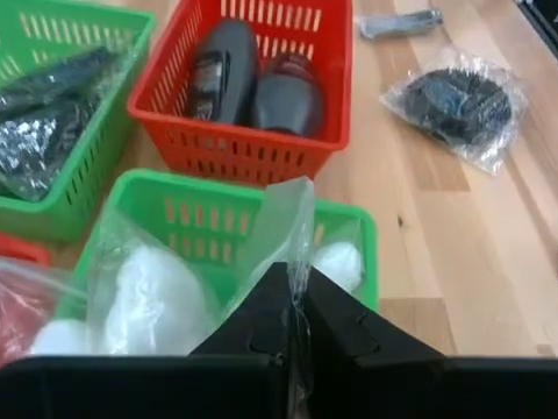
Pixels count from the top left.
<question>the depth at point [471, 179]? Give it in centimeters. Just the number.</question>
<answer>26.5</answer>
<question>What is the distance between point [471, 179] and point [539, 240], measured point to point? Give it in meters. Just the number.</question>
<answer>0.056</answer>
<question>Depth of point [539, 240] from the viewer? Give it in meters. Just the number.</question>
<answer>0.244</answer>
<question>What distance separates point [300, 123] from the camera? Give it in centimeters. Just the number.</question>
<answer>21.6</answer>
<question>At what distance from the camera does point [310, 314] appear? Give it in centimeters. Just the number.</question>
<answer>8.1</answer>
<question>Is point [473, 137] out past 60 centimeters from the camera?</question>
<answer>no</answer>
